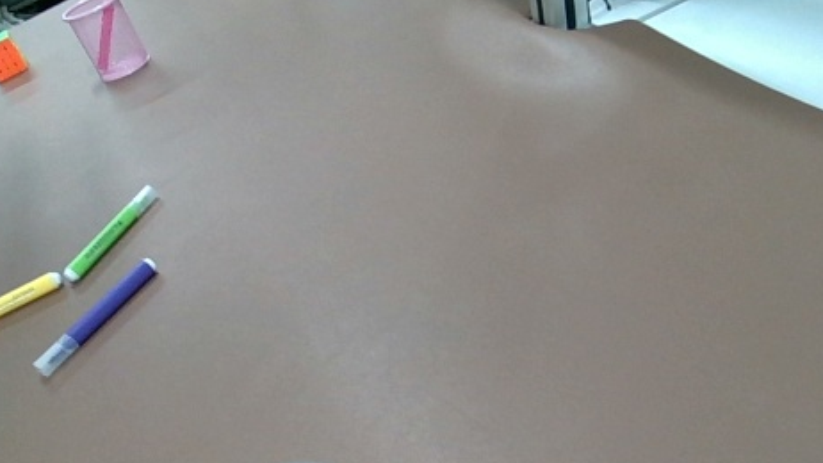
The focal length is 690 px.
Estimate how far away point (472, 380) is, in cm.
41.1
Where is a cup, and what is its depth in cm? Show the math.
Pixel: (98, 16)
Opposite edges: (84, 49), (130, 20)
Span in the image = sqrt((130 - 84)**2 + (49 - 20)**2) = 54 px
Real span ~ 7.8 cm
Distance from the camera = focal length * real span / span in the image = 690 * 7.8 / 54 = 99.7 cm
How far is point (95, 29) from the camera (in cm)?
97.3
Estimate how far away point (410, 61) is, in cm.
75.4
